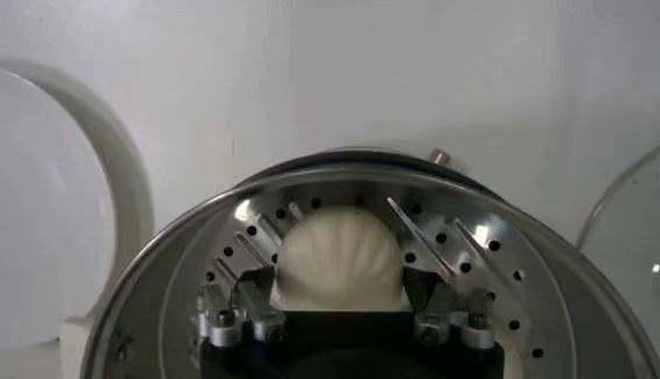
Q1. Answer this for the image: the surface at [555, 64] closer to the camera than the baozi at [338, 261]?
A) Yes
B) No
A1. B

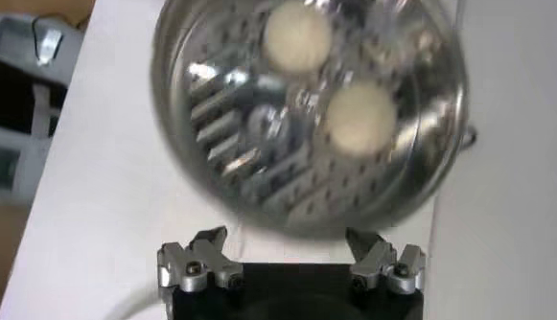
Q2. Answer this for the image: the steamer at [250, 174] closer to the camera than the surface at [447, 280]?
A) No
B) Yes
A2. B

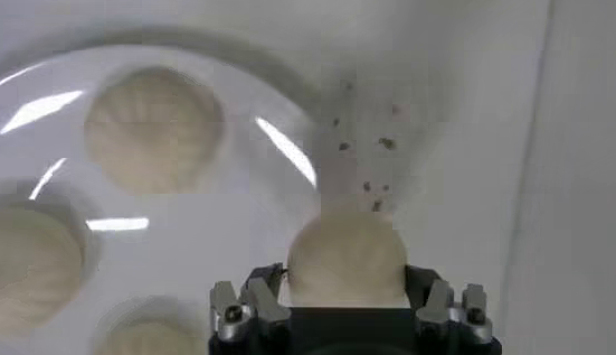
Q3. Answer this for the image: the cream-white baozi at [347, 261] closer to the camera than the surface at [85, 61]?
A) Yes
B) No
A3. A

